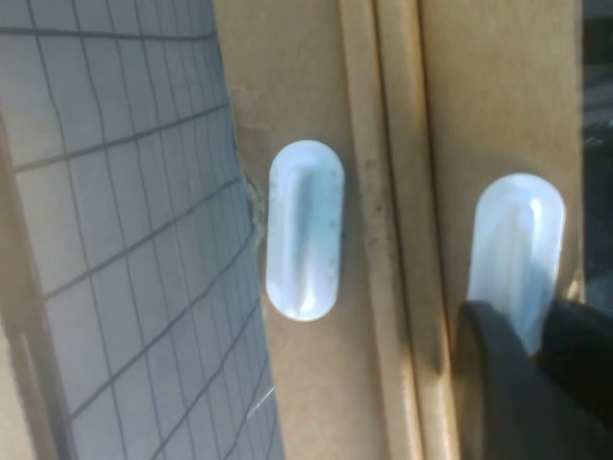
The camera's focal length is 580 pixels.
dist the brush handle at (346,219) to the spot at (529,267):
no brush handle visible
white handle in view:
true
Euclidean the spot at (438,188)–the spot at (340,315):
36 mm
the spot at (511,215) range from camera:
111 mm
